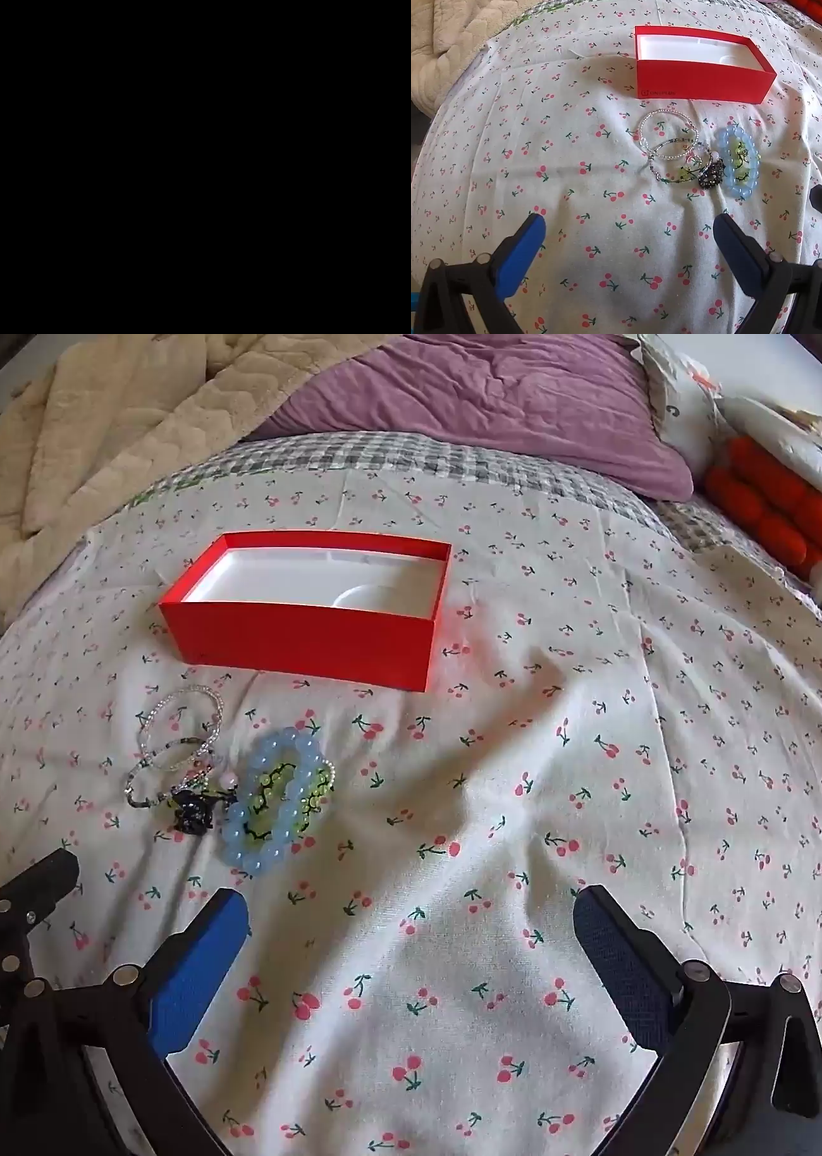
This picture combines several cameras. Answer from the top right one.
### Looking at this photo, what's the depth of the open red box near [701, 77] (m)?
0.19 meters

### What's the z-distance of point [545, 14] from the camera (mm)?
325 millimeters

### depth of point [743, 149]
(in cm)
18 centimeters

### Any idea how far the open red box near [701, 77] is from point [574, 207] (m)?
0.19 meters

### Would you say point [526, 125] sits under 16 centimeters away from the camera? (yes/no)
no

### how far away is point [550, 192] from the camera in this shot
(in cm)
19 centimeters

